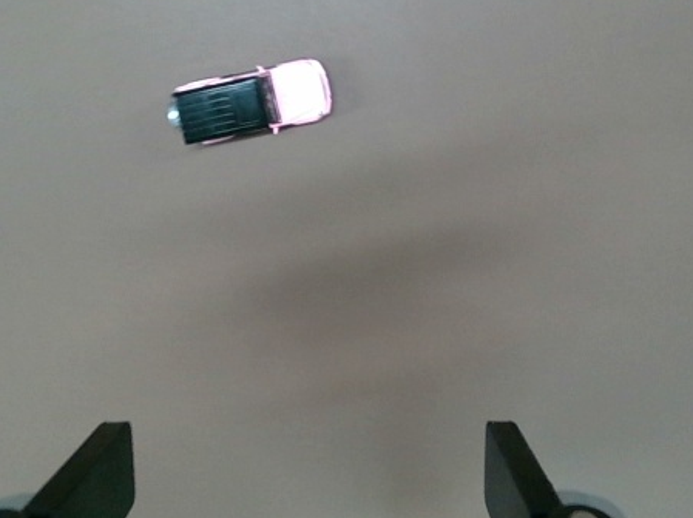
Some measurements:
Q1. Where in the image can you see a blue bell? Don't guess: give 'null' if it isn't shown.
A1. null

Q2. Give a pixel on the pink jeep toy, and its distance along the optical axis in inches. Don't guess: give 'null' if it isn't shown.
A2. (252, 105), 19 inches

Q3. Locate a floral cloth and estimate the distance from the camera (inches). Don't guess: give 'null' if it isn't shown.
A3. null

